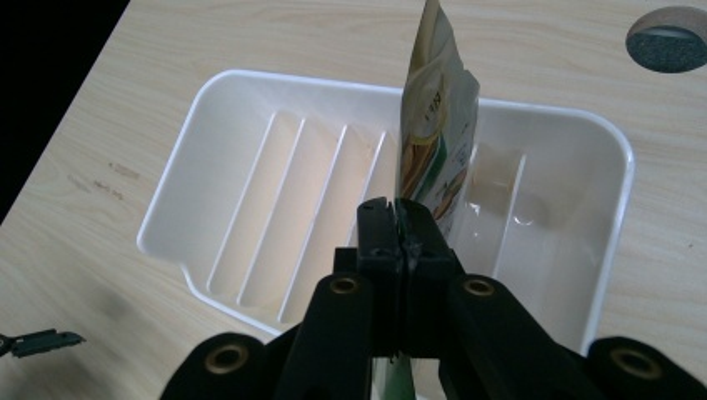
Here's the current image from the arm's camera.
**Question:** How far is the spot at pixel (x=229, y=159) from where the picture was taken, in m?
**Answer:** 0.246 metres.

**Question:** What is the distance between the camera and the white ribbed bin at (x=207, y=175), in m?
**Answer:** 0.238 metres.

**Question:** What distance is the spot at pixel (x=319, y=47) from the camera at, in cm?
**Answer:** 32.4 centimetres.

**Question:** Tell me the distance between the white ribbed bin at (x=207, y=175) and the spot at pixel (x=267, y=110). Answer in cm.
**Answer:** 5.9 centimetres.

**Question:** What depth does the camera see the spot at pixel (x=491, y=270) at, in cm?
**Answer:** 22.7 centimetres.

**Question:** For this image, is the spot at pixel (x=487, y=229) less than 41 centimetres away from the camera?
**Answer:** Yes.

